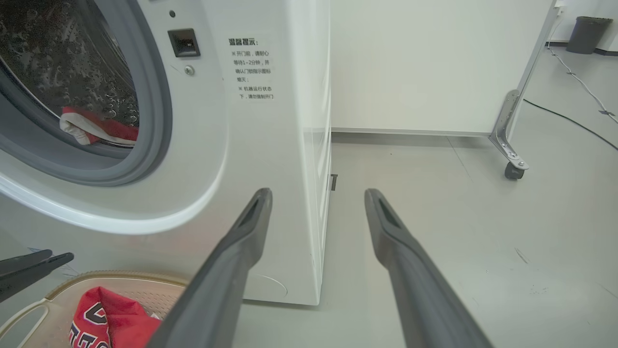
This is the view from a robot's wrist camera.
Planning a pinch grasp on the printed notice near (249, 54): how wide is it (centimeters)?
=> Around 3.6 cm across.
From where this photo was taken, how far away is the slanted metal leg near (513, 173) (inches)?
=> It's 28.5 in away.
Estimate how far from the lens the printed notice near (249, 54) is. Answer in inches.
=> Looks like 7.1 in.
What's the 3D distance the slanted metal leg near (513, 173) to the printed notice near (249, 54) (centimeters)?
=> Close to 88.1 cm.
